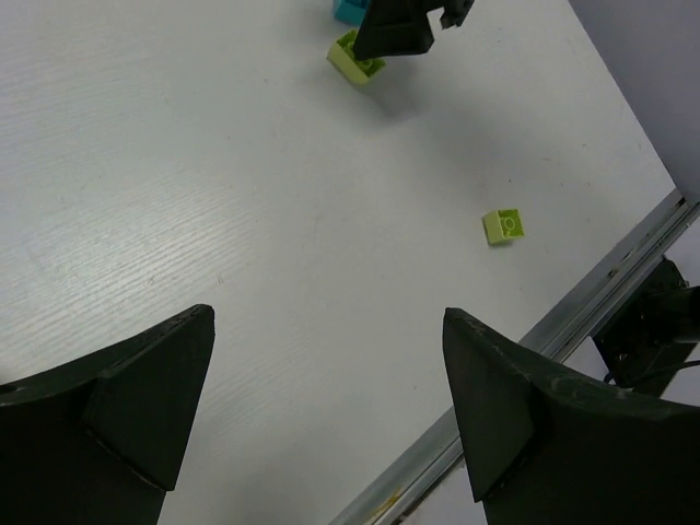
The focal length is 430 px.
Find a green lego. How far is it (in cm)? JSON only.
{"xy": [358, 71], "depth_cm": 40.8}
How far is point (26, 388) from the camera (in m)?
0.08
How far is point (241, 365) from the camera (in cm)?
32.4
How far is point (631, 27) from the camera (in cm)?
63.0
